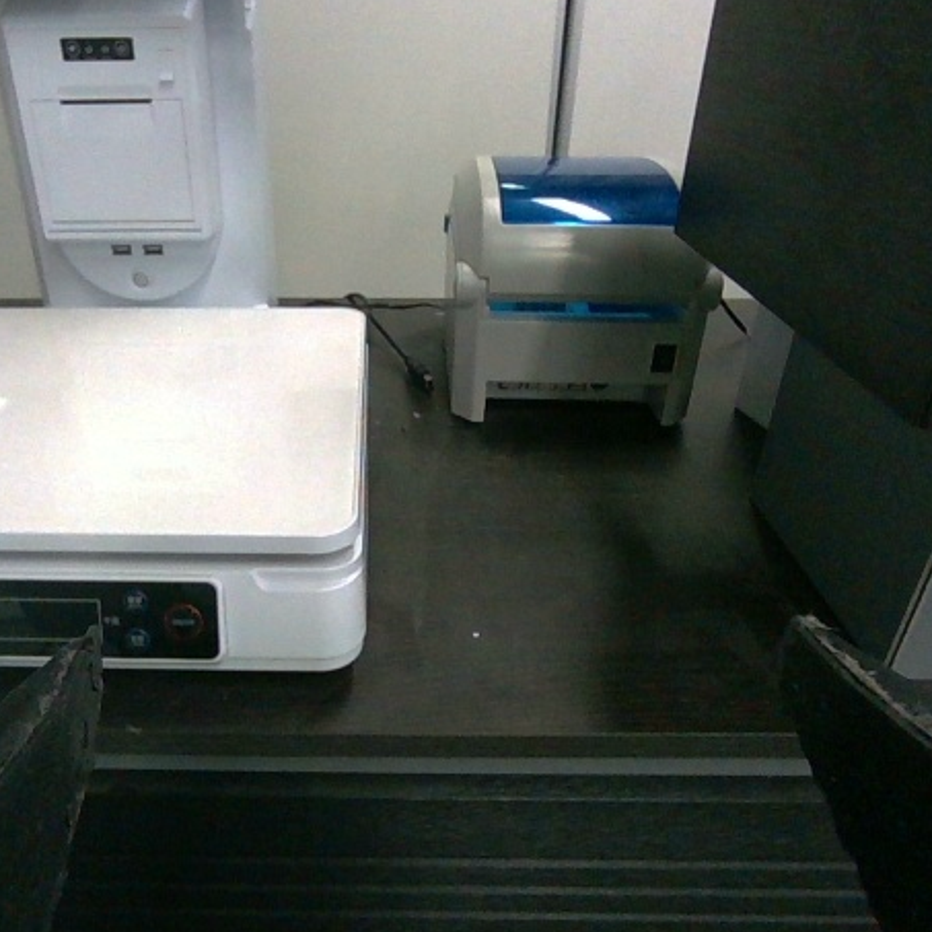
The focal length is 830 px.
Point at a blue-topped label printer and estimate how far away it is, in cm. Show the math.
Pixel: (579, 278)
Edges: (450, 289), (721, 294)
Size in pixels = sqrt((721 - 450)**2 + (294 - 289)**2) = 271 px
Actual size ~ 18.5 cm
Distance = focal length * actual size / size in pixels = 830 * 18.5 / 271 = 56.7 cm
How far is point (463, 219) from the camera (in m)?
0.607
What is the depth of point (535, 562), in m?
0.472
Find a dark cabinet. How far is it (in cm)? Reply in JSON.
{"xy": [854, 169], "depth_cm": 30.2}
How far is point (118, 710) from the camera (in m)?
0.370
